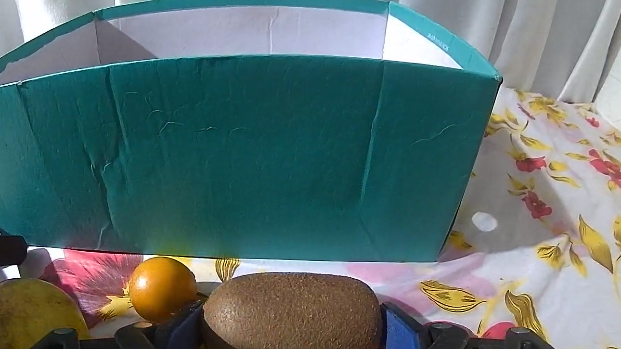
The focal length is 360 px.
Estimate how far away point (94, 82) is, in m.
0.116
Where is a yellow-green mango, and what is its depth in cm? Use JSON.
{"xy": [23, 325], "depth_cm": 9.4}
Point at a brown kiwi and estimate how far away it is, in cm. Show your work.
Position in the image: (292, 320)
Opposite edges: (201, 323), (381, 323)
Apparent size = 381 - 201 = 180 px
True size: about 6.2 cm
Distance from the camera = focal length * true size / apparent size = 360 * 6.2 / 180 = 12.4 cm
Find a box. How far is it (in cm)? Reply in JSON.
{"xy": [217, 166], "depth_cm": 14.4}
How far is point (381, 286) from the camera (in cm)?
17.4
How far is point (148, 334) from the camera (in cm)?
9.0
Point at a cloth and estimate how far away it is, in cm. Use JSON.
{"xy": [574, 243], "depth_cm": 20.1}
